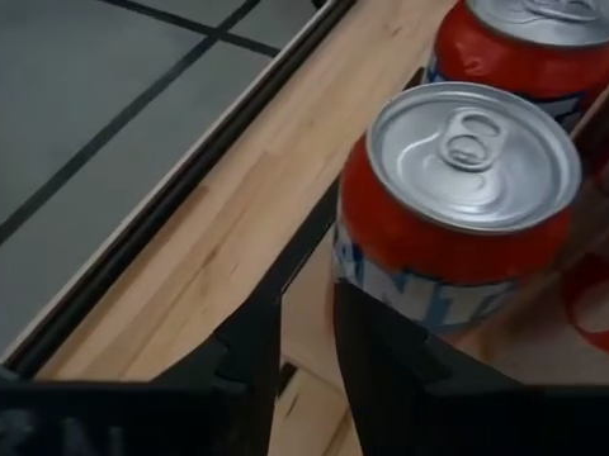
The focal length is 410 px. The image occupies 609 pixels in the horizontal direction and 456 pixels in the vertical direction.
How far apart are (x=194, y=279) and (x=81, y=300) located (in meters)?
0.102

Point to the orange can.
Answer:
[458,208]

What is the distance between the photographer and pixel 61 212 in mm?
1455

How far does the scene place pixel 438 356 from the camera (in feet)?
0.223

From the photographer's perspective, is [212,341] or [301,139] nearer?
[212,341]

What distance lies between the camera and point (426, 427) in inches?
2.30

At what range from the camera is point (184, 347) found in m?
0.346

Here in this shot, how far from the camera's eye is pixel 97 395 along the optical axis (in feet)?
0.109

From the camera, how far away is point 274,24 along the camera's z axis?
2099 millimetres

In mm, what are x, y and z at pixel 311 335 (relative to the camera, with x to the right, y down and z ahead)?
(5, 92, 353)

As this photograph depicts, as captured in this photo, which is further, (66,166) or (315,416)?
(66,166)

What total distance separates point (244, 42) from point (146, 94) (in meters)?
0.559

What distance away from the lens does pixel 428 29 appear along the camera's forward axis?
0.589 metres

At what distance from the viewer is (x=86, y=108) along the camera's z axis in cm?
175.6

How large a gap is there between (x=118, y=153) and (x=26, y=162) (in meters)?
0.385

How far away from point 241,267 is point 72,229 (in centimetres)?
128.7

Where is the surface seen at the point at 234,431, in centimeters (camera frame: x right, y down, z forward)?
(-0.8, 2.2, 4.4)

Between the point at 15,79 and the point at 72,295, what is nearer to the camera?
the point at 72,295
